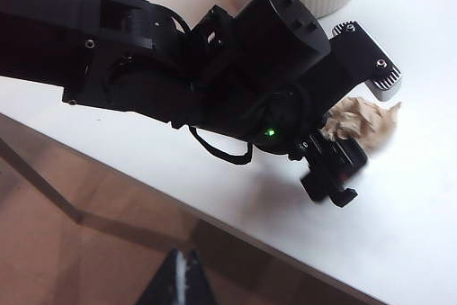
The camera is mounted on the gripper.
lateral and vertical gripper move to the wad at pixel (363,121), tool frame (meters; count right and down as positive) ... +0.15, +0.16
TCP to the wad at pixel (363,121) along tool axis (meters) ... 0.28
